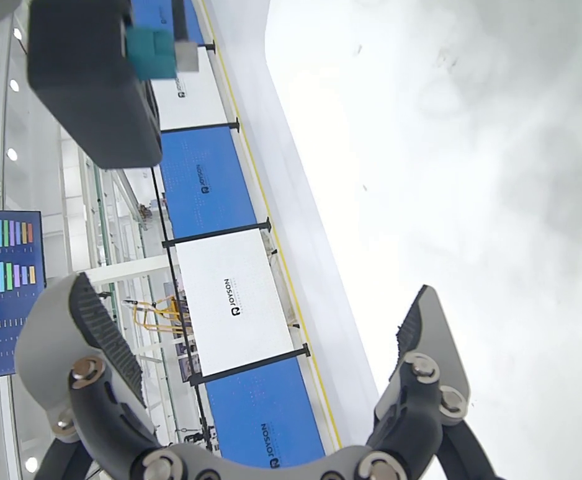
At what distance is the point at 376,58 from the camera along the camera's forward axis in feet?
1.15

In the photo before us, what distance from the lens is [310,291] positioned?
2.49 m

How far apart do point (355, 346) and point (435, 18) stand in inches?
73.53

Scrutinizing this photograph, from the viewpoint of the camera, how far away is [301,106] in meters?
0.54

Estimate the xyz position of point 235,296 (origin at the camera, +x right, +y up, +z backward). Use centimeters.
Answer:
(-55.8, -57.1, -293.5)

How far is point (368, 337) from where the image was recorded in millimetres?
461

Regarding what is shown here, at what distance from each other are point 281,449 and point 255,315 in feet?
4.08

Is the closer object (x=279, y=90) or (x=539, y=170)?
(x=539, y=170)

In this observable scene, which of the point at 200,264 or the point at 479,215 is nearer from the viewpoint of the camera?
the point at 479,215

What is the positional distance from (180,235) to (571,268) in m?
3.14

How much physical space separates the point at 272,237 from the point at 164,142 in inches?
66.15

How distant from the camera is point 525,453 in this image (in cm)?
23.7

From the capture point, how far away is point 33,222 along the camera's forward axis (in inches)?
109.09

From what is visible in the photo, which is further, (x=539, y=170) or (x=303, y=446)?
(x=303, y=446)

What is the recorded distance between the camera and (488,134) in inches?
9.73

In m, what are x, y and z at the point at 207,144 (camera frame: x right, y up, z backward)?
(-0.977, 1.117, -3.559)

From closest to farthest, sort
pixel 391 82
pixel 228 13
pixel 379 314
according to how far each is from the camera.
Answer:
pixel 391 82 → pixel 379 314 → pixel 228 13

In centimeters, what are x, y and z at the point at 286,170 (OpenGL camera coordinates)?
(-4.1, 56.8, -256.1)

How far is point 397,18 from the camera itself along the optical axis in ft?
1.03

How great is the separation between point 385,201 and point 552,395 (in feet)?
0.81

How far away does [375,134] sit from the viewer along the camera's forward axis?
14.81 inches

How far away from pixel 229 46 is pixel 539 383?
4104 mm

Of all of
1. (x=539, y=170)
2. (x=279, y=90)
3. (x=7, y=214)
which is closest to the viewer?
(x=539, y=170)
